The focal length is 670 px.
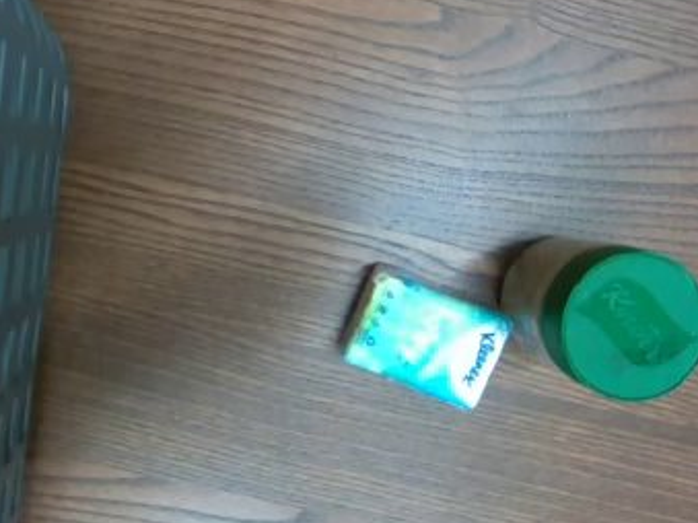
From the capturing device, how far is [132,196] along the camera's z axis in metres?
0.349

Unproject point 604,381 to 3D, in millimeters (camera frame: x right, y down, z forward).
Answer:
(108, 51, 291)

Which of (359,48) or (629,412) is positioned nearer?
(359,48)

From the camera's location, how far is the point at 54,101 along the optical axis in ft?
0.989

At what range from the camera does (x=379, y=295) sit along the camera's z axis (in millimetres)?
338

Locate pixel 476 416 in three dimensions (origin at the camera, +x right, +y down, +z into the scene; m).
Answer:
(0.070, 0.086, 0.379)

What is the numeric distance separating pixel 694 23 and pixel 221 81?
0.257 meters

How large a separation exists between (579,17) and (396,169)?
0.419 ft

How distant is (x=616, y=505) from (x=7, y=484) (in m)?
0.324

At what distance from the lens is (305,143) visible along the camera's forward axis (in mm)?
355

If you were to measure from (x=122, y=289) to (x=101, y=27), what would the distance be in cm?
13.8

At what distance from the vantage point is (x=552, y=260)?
32.0 cm

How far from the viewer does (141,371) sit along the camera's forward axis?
35.9 centimetres

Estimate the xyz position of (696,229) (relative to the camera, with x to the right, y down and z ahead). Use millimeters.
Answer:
(191, -18, 379)

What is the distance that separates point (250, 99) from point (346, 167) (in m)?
0.063

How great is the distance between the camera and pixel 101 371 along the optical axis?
14.07 inches

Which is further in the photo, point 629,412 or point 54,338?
point 629,412

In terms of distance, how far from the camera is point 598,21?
36.2cm

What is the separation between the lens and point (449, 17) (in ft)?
1.164

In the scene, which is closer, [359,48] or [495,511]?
[359,48]

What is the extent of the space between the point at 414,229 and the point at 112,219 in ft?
0.532
